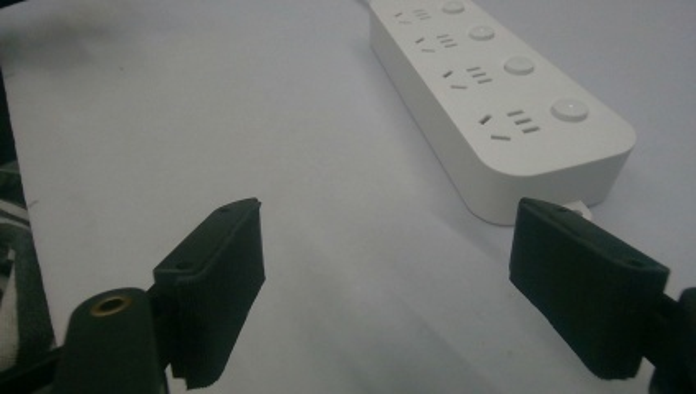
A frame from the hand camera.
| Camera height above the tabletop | 5 in |
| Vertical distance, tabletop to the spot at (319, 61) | 0 in |
